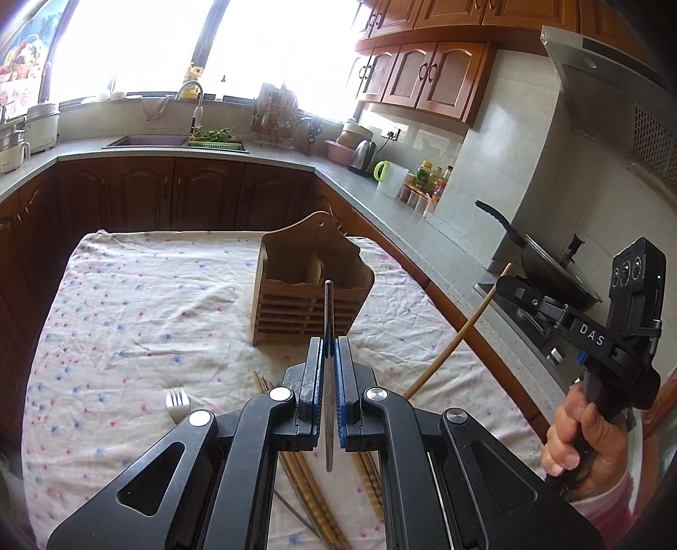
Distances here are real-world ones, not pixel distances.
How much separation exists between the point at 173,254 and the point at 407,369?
0.485 metres

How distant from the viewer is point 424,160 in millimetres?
1322

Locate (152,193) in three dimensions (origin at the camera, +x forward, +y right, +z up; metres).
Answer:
(1.036, -0.851, 0.413)

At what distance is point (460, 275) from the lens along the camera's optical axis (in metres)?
0.670

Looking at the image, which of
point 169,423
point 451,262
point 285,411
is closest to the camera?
point 285,411

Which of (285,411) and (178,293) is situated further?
(178,293)

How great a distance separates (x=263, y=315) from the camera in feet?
1.086

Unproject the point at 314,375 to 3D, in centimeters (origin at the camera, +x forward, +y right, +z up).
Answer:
(8.7, -0.4, -3.4)

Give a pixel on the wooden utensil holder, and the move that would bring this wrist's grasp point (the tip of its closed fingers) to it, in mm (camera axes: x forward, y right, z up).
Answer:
(311, 288), offset (189, -18, 22)

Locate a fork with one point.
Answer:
(177, 401)

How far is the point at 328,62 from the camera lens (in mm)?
1509

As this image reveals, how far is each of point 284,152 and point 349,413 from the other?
1602 mm

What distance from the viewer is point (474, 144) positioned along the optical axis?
800 mm

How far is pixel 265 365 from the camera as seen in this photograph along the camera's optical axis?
33.5cm

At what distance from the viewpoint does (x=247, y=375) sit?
0.313m

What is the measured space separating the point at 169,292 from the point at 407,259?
62.0cm

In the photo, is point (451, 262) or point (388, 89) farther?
point (388, 89)

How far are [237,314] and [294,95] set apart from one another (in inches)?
60.37

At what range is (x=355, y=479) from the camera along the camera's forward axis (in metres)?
0.233
